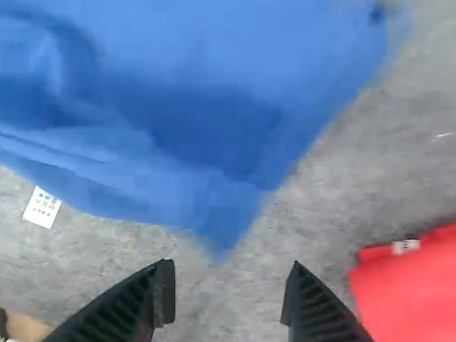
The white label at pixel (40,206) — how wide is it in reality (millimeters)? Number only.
16
